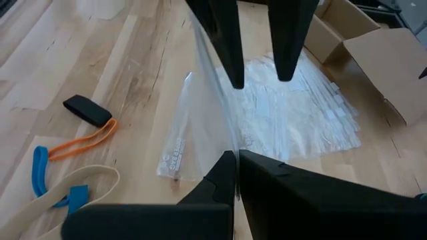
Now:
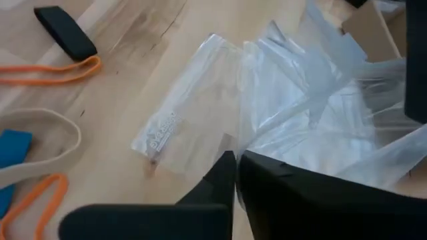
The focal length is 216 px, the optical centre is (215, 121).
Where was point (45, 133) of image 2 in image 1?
[95, 182]
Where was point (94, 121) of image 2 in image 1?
[125, 164]
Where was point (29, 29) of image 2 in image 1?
[63, 117]
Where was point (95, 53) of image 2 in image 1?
[111, 116]
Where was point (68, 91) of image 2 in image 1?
[100, 149]
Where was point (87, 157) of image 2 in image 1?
[128, 190]
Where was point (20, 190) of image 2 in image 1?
hidden
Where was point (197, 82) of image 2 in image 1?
[189, 111]
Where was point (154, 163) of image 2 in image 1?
[177, 179]
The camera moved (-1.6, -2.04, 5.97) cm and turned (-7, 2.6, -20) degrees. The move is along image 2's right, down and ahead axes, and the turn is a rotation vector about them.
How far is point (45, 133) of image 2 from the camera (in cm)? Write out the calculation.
Match in image 1: (95, 182)
Lens distortion: small
Without the rotation = (95, 182) rotated by (7, -2.6, 20) degrees = (74, 110)
Disparity in x = 74 − 45 = 29 px
Pixels from centre = 74 − 215 = -141 px
Depth = (focal length × move right − pixels from centre × move ahead) / disparity = (216 × (-1.6) − (-141) × 5.97) / 29 = (-345.6 − (-841.77)) / 29 = 496.17 / 29 = 17.1 cm
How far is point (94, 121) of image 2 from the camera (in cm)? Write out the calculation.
Match in image 1: (125, 164)
Lens distortion: small
Without the rotation = (125, 164) rotated by (7, -2.6, 20) degrees = (109, 103)
Disparity in y = 103 − 121 = -18 px
Pixels from centre = 103 − 121 = -18 px
Depth = (focal length × move down − pixels from centre × move ahead) / disparity = (216 × (-2.04) − (-18) × 5.97) / (-18) = (-440.64 − (-107.46)) / (-18) = -333.18 / (-18) = 18.5 cm
